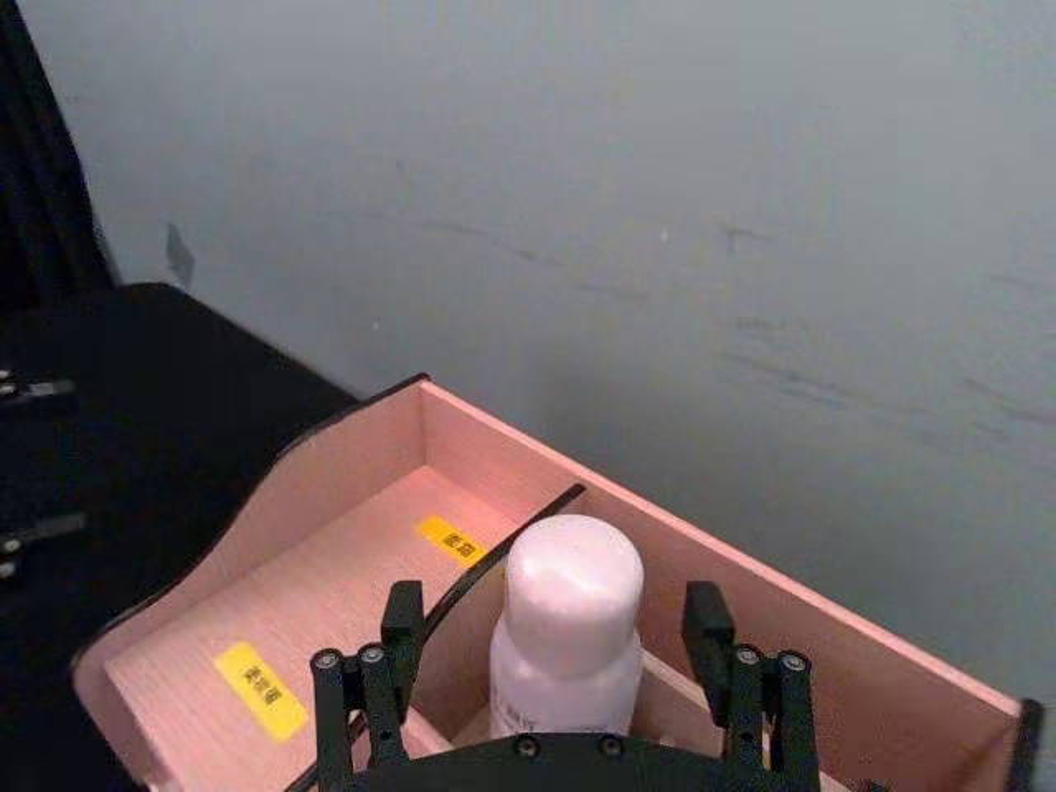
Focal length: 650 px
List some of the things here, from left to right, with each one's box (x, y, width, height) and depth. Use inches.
1. pink wooden shelf box: [74, 378, 946, 414]; 11.9 in
2. white plastic bottle: [490, 515, 154, 224]; 6.3 in

